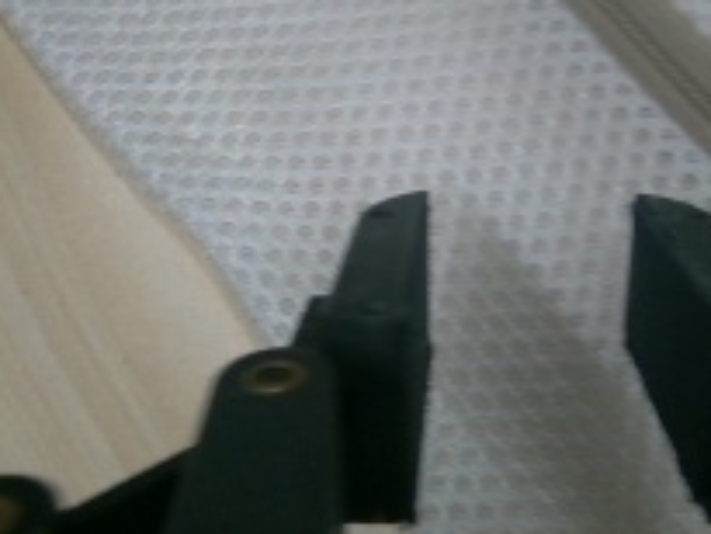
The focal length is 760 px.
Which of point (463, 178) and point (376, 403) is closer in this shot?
point (376, 403)

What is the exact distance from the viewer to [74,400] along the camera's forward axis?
134mm

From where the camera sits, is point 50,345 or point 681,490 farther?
point 50,345

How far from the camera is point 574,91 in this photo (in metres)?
0.120

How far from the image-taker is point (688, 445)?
0.243 feet

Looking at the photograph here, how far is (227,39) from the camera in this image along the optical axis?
0.448 ft

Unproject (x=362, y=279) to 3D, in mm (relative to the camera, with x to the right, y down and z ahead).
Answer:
(1, 1, 79)

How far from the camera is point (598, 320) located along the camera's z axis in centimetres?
11.5

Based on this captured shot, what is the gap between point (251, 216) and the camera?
0.131 m

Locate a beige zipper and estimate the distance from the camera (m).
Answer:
(636, 39), 0.118 m

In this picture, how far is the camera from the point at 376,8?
13.1 cm

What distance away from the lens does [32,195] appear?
0.464 ft

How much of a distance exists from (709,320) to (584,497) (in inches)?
2.07

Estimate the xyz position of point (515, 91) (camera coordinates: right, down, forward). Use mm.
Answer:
(27, -29, 122)

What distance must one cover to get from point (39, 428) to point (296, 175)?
0.194 ft

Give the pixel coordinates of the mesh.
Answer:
(254, 19)

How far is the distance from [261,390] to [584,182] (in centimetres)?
7.1

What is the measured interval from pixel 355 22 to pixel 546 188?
45 mm

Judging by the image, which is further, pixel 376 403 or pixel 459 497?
pixel 459 497
